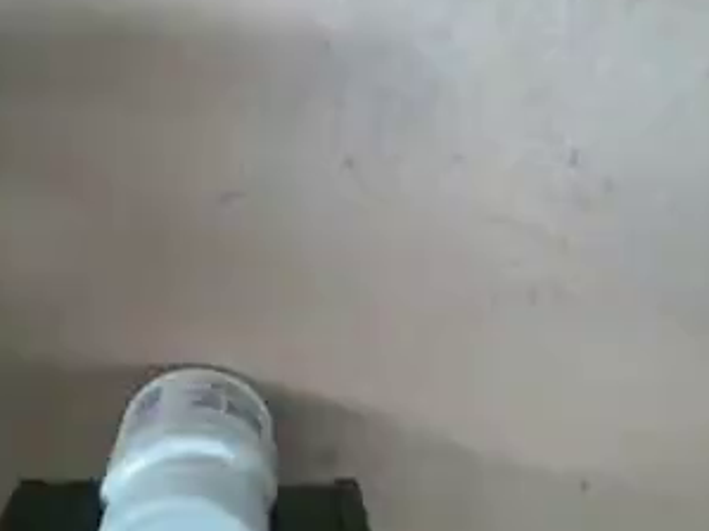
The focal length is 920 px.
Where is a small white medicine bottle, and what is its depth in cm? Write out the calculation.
Pixel: (186, 513)
Opposite edges: (101, 505), (269, 520)
Apparent size = √((269 - 101)² + (520 - 505)²) = 169 px
Actual size ≈ 2.5 cm
Depth = focal length · actual size / apparent size = 920 · 2.5 / 169 = 13.6 cm
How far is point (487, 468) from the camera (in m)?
0.198
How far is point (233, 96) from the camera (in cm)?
18.1
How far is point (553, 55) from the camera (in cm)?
18.1
